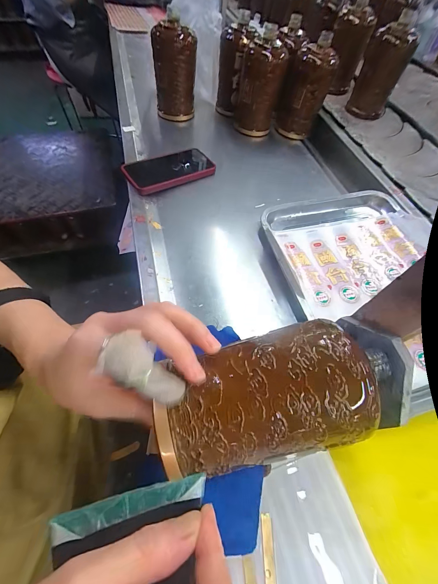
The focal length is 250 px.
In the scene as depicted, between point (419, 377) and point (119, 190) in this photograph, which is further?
point (119, 190)

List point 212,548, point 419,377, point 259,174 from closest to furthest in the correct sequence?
point 212,548, point 419,377, point 259,174

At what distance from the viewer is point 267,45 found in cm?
49.6

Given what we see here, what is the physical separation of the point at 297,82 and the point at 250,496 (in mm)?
713

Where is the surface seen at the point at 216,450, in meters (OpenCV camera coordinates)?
(-0.001, 0.101, 0.161)

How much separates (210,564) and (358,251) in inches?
16.93

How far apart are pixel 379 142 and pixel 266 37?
0.342m

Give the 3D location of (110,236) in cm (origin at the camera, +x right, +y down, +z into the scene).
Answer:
(-48.4, -24.7, 112.0)

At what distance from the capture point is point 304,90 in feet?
1.797

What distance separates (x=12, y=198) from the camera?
1008 mm

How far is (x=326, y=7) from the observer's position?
0.718 metres

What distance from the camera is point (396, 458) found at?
0.872ft

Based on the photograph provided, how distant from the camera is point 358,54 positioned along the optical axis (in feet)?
2.156

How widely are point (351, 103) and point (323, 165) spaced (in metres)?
0.233

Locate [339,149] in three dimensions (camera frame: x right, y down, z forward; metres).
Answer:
(0.268, -0.317, 0.560)

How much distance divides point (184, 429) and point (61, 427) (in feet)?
0.720

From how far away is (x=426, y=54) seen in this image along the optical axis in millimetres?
1075

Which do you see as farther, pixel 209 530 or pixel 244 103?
pixel 244 103

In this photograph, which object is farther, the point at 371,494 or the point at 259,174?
the point at 259,174

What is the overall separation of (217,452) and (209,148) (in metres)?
0.675

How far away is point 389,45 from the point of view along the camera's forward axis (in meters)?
0.555

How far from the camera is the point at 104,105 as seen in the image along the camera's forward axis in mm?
1217

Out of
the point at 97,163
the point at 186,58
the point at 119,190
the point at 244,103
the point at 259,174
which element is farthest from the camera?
the point at 97,163
